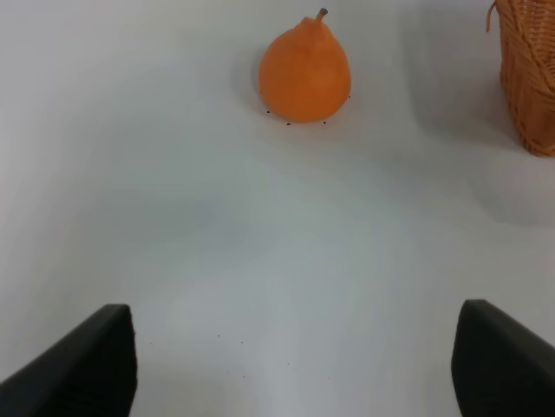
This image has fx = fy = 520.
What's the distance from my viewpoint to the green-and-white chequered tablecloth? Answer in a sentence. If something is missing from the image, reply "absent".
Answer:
absent
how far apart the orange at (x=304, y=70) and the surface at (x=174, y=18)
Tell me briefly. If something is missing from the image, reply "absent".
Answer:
Approximately 0.195 meters.
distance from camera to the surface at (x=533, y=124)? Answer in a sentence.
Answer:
The camera is 0.448 meters from the surface at (x=533, y=124).
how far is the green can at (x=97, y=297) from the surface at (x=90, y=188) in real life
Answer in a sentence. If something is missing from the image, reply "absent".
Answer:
absent
